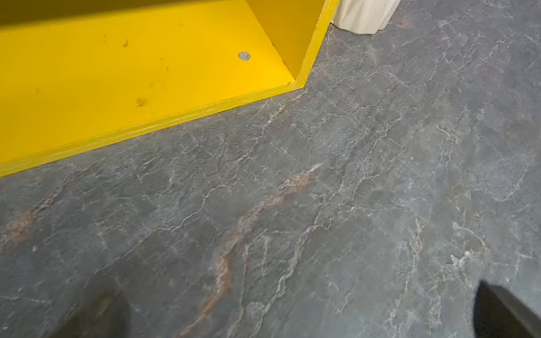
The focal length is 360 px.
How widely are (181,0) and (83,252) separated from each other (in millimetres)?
205

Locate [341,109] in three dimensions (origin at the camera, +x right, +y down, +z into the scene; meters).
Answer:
(0.063, -0.049, 0.306)

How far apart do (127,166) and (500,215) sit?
284mm

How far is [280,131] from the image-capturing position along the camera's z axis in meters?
0.281

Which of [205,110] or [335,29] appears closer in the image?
[205,110]

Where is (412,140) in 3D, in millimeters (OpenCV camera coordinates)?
(124, -24, 306)

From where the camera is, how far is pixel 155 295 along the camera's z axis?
0.214 metres

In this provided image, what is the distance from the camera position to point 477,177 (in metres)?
0.302

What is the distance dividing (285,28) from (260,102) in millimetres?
61

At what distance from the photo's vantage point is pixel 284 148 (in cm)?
27.5

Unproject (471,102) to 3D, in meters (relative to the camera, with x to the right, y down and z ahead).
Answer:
(0.203, -0.063, 0.346)

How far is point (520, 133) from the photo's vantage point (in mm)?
341

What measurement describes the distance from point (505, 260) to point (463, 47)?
231 mm

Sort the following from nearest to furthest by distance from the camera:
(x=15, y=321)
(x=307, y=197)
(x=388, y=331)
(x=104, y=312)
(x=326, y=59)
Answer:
1. (x=104, y=312)
2. (x=15, y=321)
3. (x=388, y=331)
4. (x=307, y=197)
5. (x=326, y=59)

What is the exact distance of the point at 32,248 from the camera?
21.1 centimetres

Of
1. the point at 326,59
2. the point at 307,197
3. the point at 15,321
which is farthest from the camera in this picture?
the point at 326,59

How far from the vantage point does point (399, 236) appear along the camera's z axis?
26.1 centimetres

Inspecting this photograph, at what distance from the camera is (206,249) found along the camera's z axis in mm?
230

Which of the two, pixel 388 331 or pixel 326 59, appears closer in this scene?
pixel 388 331

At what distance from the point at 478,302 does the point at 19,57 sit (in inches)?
11.46

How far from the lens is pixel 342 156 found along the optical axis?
283 millimetres

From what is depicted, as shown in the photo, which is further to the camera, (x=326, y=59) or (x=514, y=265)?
(x=326, y=59)

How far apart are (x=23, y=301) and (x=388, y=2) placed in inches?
12.98
